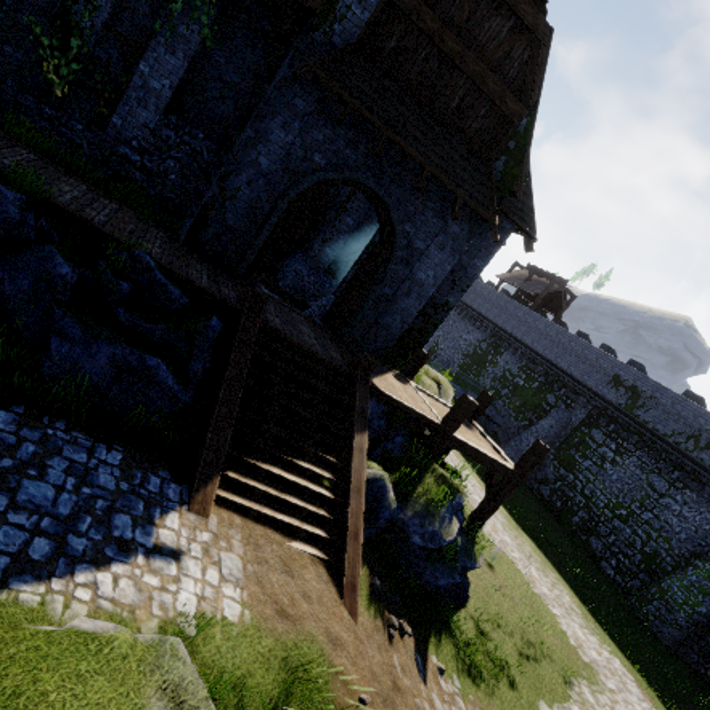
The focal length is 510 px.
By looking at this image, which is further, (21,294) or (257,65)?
(257,65)

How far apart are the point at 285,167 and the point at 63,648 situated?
1058 centimetres

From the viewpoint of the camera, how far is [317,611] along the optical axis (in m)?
7.76

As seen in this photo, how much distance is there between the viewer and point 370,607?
9203mm

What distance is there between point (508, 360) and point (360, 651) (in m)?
38.7

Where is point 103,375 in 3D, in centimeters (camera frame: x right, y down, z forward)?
(-400, 32, 787)

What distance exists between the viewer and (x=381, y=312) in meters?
14.4

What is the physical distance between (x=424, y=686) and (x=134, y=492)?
687 cm

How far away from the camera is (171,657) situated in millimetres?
4871

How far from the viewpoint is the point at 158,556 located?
249 inches

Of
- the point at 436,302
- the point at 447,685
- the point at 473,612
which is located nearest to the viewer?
the point at 447,685

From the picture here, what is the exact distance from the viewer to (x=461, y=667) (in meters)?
12.1

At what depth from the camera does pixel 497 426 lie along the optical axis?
39.2 meters

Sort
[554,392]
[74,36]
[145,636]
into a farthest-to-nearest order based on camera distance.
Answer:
[554,392] > [74,36] > [145,636]

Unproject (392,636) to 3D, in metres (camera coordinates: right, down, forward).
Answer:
(0.66, 5.14, 9.32)

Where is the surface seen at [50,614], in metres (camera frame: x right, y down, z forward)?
(-3.01, 2.56, 4.81)

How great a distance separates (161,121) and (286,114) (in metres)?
4.15

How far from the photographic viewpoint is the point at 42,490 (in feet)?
19.6

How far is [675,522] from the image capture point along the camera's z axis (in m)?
28.5

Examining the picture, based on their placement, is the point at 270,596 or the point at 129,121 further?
the point at 129,121

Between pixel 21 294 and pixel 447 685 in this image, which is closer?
pixel 21 294

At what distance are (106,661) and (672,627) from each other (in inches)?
1117

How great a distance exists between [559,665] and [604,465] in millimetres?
20155
